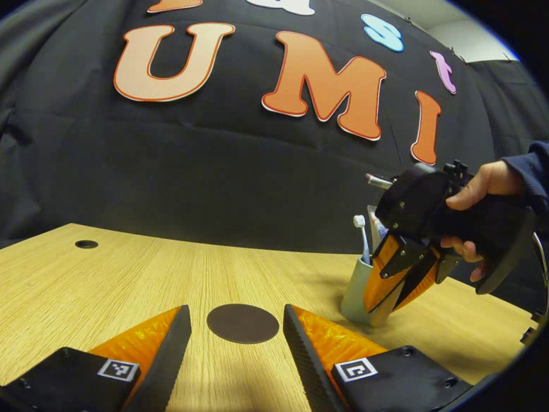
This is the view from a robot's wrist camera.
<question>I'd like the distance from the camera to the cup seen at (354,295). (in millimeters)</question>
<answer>320 mm.</answer>
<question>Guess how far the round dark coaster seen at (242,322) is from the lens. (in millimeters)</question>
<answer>276 mm.</answer>
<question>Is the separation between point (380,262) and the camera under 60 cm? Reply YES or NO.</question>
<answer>YES.</answer>
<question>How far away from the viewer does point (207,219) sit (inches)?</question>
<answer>23.0 in.</answer>
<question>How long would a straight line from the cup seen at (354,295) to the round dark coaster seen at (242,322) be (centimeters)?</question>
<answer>18.0 cm.</answer>
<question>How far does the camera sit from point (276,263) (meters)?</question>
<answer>0.554 m.</answer>
